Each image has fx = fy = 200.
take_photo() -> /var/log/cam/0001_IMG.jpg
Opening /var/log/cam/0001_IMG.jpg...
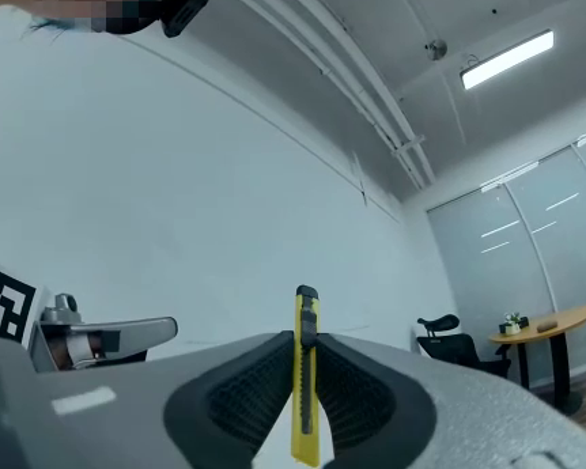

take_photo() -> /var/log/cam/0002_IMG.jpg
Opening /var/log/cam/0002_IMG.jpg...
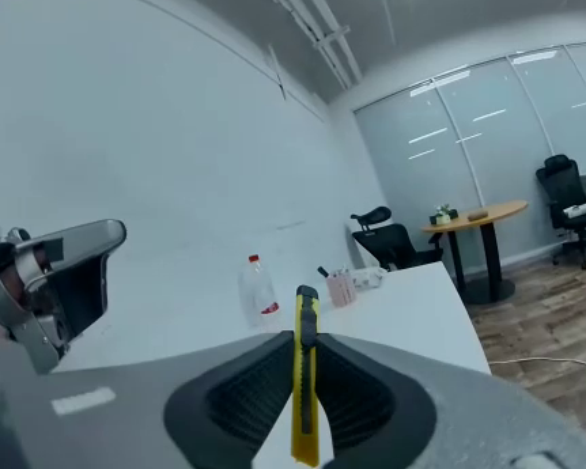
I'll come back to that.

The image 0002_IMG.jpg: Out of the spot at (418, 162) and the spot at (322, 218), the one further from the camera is the spot at (418, 162).
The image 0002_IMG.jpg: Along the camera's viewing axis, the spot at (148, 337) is 0.380m out.
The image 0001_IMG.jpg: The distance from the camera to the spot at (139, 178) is 0.517m.
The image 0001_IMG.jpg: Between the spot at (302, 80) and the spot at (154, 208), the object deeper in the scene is the spot at (302, 80).
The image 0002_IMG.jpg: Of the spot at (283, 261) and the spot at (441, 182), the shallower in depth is the spot at (283, 261).
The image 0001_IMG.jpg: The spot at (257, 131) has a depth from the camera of 0.976m.
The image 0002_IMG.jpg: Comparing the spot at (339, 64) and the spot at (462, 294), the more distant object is the spot at (339, 64).
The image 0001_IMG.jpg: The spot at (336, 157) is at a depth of 1.587m.
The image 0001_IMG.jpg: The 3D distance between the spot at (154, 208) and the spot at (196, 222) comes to 0.129m.
